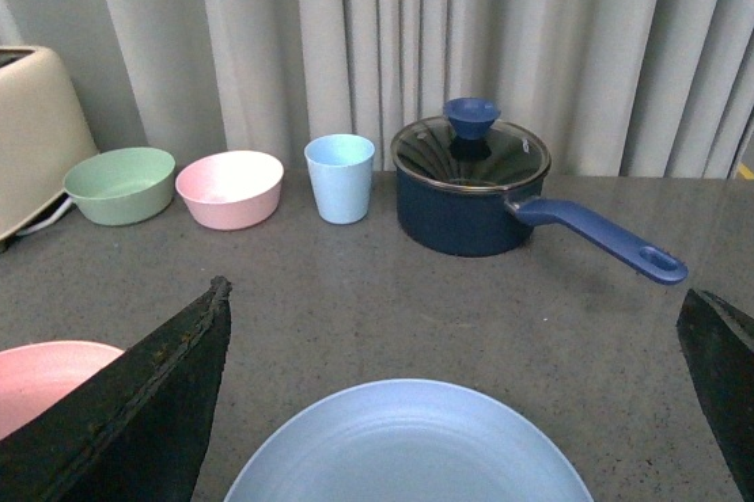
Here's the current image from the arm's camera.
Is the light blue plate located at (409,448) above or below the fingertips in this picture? below
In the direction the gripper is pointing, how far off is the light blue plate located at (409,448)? about 15.2 cm
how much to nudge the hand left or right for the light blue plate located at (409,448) 0.7 cm left
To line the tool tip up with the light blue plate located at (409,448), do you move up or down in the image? down
